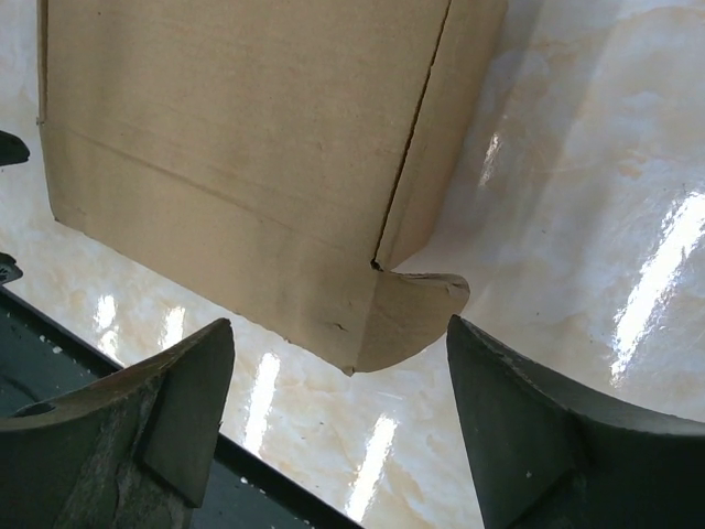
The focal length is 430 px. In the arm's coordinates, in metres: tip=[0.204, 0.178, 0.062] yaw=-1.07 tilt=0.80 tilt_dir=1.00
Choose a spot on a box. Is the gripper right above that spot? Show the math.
Box: pixel (260, 149)
Where the gripper would land: (348, 322)
Error right in the image ≈ -0.031 m
Error up in the image ≈ 0.059 m
Image right, in the arm's axes = (cos(yaw), sin(yaw)) = (cos(-1.07), sin(-1.07)) = (0.480, -0.877)
Image up, in the arm's axes = (-sin(yaw), cos(yaw)) = (0.877, 0.480)
Move = error right × image right + error up × image up = -0.031 × (0.480, -0.877) + 0.059 × (0.877, 0.480) = (0.037, 0.056) m
New position = tip + move = (0.204, 0.178) + (0.037, 0.056) = (0.241, 0.234) m
Length of the move = √(0.037² + 0.056²) = 0.067 m
Lined up (within 0.02 m)? 0.067 ≥ 0.02, so no
